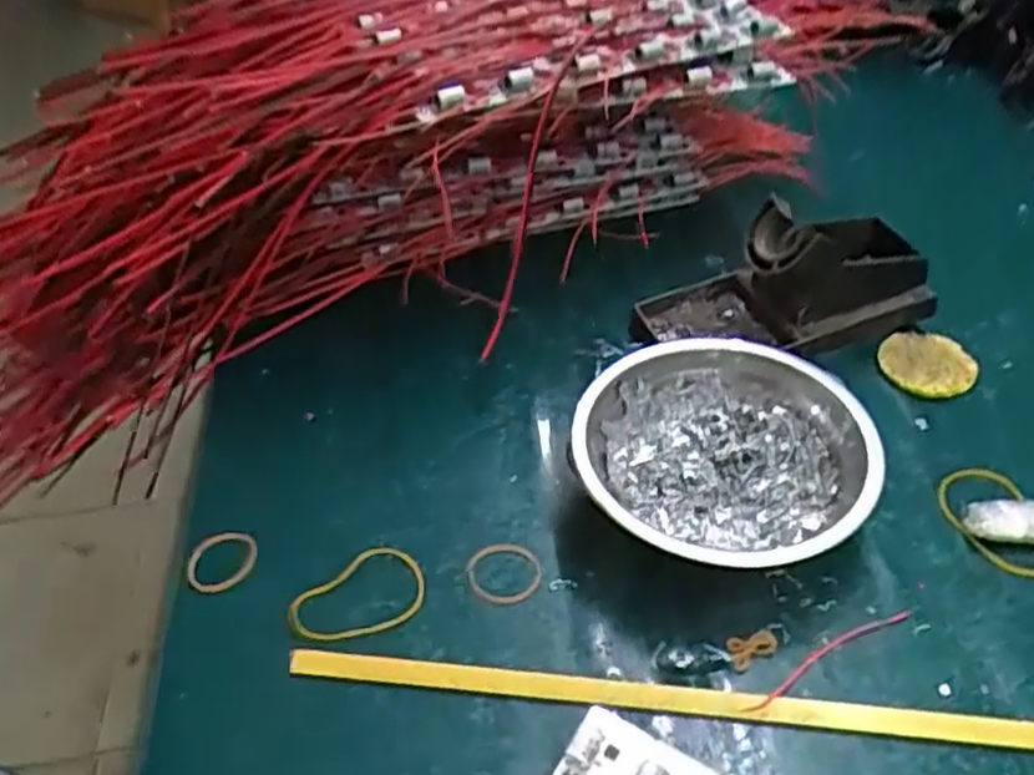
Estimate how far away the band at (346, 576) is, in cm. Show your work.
Opposite edges: (301, 638), (416, 560)
Actual span ≈ 5.9 cm
Apparent span = √((416 − 301)² + (638 − 560)²) = 139 px
Focal length ≈ 840 px
Depth = focal length × actual span / apparent span = 840 × 5.9 / 139 = 35.7 cm
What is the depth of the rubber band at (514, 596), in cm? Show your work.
Opposite edges: (465, 573), (542, 573)
Actual span ≈ 3.3 cm
Apparent span = 542 − 465 = 77 px
Depth = focal length × actual span / apparent span = 840 × 3.3 / 77 = 36.0 cm
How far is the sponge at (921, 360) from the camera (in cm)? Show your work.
Opposite edges: (876, 353), (979, 374)
Actual span ≈ 5.5 cm
Apparent span = √((979 − 876)² + (374 − 353)²) = 105 px
Depth = focal length × actual span / apparent span = 840 × 5.5 / 105 = 44.0 cm
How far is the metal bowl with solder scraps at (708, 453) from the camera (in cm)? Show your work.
Opposite edges: (570, 457), (886, 457)
Actual span ≈ 14.1 cm
Apparent span = 886 − 570 = 316 px
Depth = focal length × actual span / apparent span = 840 × 14.1 / 316 = 37.5 cm
